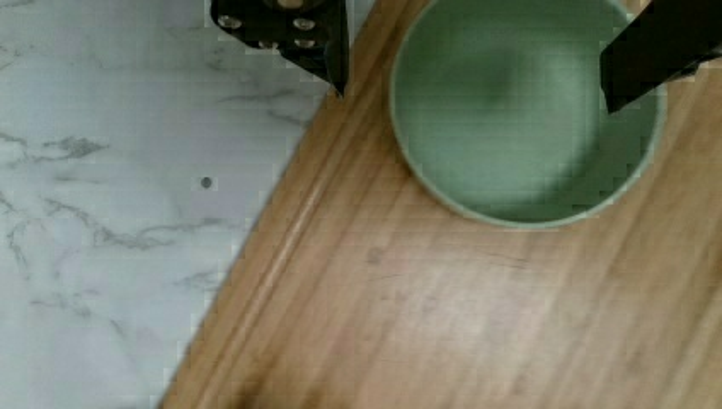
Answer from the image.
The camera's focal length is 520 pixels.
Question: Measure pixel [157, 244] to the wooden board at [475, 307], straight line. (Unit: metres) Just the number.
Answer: 0.181

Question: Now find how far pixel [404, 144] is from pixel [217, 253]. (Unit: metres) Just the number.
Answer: 0.137

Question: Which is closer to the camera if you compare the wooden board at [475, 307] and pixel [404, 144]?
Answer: pixel [404, 144]

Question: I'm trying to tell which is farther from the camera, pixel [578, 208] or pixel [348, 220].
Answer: pixel [348, 220]

